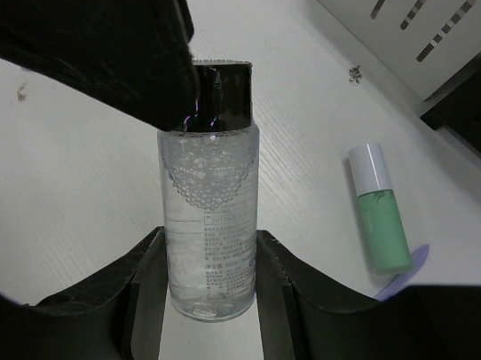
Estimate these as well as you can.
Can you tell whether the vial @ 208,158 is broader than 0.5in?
yes
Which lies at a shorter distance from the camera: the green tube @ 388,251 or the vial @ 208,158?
the vial
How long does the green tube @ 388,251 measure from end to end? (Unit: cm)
6.9cm
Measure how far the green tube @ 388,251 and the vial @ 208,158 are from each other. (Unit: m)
0.243m
